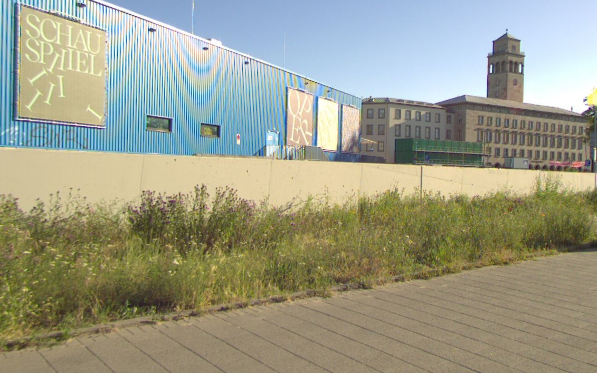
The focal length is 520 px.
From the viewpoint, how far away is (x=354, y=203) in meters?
11.1

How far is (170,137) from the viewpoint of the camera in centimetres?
2815

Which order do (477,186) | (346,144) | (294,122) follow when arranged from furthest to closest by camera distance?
(346,144), (294,122), (477,186)

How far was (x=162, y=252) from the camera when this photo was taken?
665 cm

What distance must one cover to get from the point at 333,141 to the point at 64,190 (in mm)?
40156

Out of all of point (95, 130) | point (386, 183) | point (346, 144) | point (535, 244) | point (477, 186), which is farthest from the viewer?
point (346, 144)

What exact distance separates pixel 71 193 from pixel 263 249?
10.8ft

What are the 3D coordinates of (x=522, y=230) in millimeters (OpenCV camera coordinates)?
(3955, 748, 9272)

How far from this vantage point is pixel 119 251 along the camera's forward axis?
21.1 feet

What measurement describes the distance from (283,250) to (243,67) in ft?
92.9

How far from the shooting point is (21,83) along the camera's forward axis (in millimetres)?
20457

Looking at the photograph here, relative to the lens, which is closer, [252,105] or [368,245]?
[368,245]

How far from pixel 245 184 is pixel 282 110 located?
29369 mm

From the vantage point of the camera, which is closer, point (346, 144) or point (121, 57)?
point (121, 57)

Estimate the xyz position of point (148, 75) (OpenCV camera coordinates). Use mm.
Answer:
(-7673, -5465, 26516)

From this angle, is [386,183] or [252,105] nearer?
[386,183]

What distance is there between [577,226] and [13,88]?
19805mm

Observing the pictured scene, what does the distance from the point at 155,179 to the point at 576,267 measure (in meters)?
6.68

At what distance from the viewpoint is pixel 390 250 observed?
297 inches

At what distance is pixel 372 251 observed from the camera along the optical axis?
23.5ft

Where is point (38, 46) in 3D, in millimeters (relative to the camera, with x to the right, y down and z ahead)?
(-10494, -5427, 20935)

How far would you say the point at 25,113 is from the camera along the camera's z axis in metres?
20.6

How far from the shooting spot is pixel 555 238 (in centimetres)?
1011
